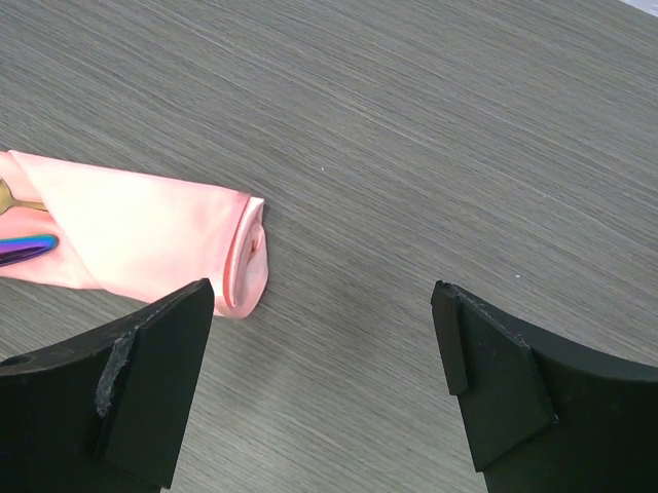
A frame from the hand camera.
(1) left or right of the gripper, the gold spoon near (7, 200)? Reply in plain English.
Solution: With respect to the fingers, the gold spoon near (7, 200) is located on the left.
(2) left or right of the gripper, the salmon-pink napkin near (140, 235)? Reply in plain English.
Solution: With respect to the fingers, the salmon-pink napkin near (140, 235) is located on the left.
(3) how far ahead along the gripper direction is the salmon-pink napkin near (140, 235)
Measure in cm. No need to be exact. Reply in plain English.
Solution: The forward offset of the salmon-pink napkin near (140, 235) from the gripper's fingertips along the gripper's axis is 8 cm.
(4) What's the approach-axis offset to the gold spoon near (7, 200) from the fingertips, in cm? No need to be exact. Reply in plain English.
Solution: Ignoring sideways offset, the gold spoon near (7, 200) is ahead of the fingertips along the tool axis by 11 cm.
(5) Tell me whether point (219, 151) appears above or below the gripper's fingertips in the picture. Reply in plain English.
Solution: Point (219, 151) appears above the gripper's fingertips in the picture.
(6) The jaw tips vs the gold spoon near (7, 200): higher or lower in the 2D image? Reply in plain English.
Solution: In the 2D image, the jaw tips appear lower than the gold spoon near (7, 200).
